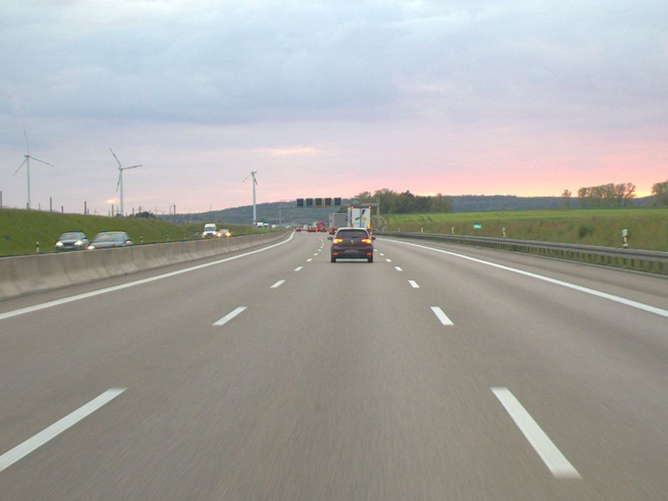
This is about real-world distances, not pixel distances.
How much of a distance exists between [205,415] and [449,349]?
357 inches

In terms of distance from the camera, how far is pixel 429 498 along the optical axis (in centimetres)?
1117

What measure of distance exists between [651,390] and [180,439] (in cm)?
588

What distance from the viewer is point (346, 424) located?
598 inches

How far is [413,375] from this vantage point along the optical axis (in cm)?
2009

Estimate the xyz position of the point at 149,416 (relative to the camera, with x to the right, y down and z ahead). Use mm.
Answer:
(-1498, 1336, 16038)

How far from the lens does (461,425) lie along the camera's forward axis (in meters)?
15.2

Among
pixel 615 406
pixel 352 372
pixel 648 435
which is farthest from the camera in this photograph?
pixel 352 372

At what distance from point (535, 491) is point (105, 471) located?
2816mm

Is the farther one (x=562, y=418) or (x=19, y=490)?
(x=562, y=418)

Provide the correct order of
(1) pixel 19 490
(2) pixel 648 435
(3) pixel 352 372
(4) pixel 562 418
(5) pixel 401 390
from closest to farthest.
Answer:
(1) pixel 19 490 < (2) pixel 648 435 < (4) pixel 562 418 < (5) pixel 401 390 < (3) pixel 352 372

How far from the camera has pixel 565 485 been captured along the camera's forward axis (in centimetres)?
1167

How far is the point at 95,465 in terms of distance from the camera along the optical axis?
1267 centimetres

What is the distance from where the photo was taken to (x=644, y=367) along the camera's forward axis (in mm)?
21181

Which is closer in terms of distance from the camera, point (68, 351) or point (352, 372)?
point (352, 372)

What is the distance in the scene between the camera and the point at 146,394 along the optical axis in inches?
712

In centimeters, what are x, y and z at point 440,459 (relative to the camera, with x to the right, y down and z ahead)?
(70, 137, 1293)

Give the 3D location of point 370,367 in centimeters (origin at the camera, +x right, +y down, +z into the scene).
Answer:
(39, 125, 2117)

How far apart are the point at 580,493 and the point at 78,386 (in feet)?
27.9

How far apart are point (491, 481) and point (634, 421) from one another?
3840 mm

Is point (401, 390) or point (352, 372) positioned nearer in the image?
point (401, 390)

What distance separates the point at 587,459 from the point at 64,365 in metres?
10.0

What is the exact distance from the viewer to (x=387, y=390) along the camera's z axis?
1841 centimetres
